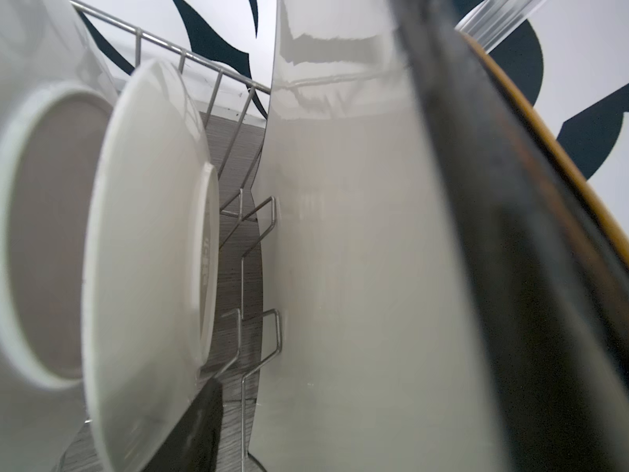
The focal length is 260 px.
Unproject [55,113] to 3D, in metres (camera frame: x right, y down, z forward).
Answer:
(-0.074, -0.033, 0.068)

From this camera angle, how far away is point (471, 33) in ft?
1.209

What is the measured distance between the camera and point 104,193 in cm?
5.5

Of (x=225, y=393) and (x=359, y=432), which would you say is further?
(x=359, y=432)

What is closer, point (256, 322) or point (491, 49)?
point (256, 322)

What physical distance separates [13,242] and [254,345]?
192mm

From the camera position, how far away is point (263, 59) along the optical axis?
0.323 m

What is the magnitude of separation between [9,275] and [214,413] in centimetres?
6.0

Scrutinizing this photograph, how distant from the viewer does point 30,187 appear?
0.061 metres

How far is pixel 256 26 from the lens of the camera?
290 mm

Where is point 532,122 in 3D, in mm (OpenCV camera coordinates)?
(74, -37, 101)

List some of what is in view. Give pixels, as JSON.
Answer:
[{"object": "large white plate", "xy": [352, 266]}]

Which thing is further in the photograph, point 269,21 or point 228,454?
point 269,21

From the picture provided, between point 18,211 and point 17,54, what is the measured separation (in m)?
0.043

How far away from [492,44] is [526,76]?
0.062m

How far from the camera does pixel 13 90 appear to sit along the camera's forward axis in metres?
0.060

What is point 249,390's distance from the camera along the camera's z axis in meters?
0.209

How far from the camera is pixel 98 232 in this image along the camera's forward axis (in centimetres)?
5.3
